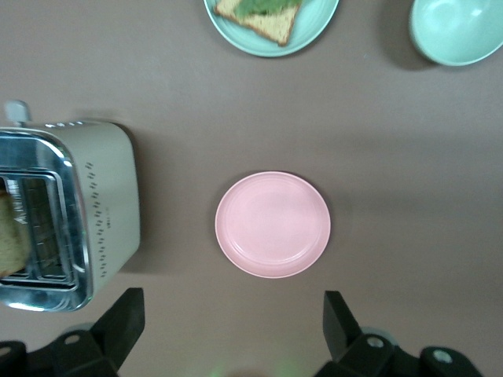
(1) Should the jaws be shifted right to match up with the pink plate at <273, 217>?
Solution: yes
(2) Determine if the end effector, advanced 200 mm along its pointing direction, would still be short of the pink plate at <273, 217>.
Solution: yes
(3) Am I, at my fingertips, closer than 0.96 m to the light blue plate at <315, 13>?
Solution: yes
